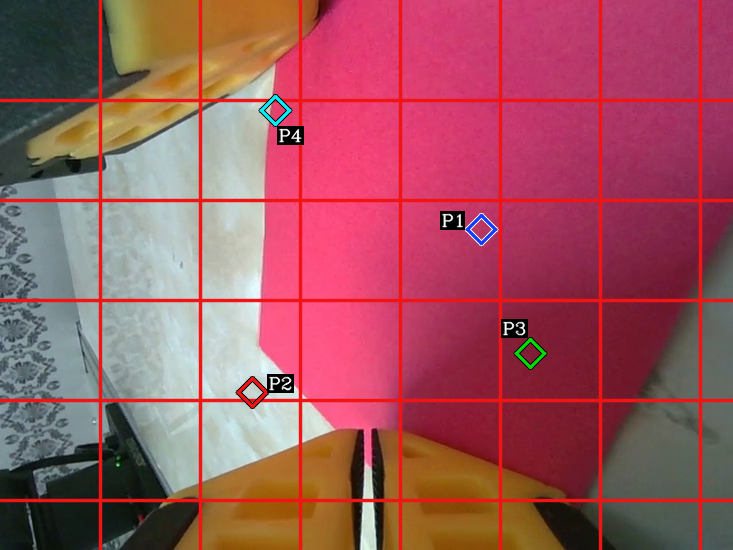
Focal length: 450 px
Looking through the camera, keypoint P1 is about 7.0 cm away.
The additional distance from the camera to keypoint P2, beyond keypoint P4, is 4.7 cm.
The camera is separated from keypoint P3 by 6.7 cm.
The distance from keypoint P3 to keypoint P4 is 8.2 cm.
